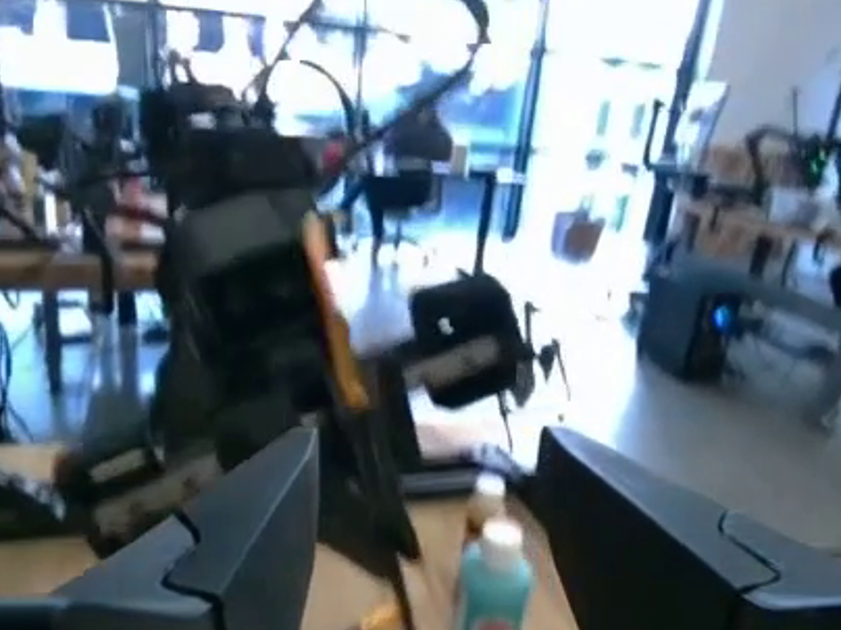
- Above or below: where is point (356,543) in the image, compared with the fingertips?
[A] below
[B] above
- [A] below
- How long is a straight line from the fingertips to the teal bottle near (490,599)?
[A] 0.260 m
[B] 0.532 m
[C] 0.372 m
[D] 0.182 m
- [C] 0.372 m
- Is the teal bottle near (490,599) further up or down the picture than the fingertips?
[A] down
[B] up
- [A] down
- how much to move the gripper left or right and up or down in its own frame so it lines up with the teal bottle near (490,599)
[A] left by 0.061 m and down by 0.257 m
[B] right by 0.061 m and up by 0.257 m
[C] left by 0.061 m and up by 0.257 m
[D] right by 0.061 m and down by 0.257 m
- [D] right by 0.061 m and down by 0.257 m
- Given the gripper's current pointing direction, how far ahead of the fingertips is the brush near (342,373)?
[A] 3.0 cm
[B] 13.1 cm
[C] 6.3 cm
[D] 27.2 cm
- [B] 13.1 cm
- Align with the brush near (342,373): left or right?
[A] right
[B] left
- [B] left
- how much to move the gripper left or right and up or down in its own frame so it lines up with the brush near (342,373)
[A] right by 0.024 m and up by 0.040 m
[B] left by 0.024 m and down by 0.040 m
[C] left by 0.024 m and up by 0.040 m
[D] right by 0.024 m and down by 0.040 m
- [B] left by 0.024 m and down by 0.040 m
